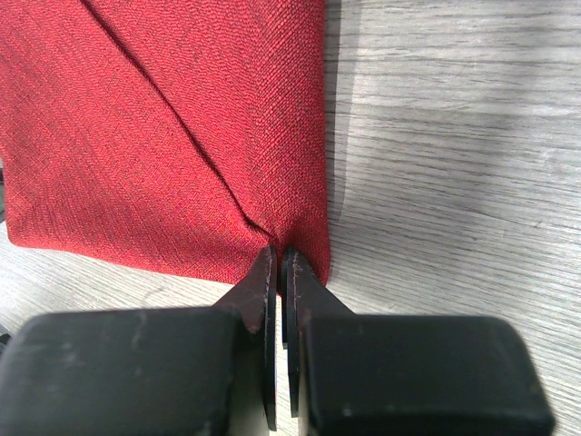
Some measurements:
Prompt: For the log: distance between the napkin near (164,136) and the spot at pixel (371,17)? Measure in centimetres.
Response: 10 centimetres.

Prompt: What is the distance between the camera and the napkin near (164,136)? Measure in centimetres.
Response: 16 centimetres.

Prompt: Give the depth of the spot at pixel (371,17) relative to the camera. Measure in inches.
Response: 4 inches.

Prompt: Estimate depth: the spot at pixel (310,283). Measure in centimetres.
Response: 10 centimetres.

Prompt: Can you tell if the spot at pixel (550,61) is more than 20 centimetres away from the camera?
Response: No.

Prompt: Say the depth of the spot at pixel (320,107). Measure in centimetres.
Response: 12 centimetres.

